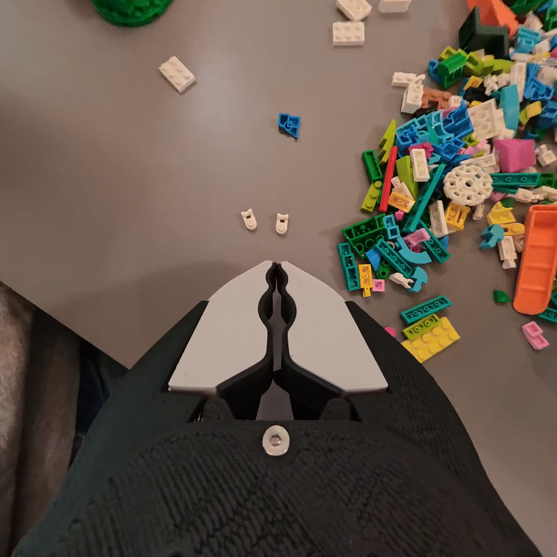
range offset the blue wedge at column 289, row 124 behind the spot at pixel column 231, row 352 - 97 mm
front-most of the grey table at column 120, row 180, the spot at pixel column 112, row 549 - The spot at pixel column 112, row 549
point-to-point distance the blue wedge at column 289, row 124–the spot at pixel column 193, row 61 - 94 mm
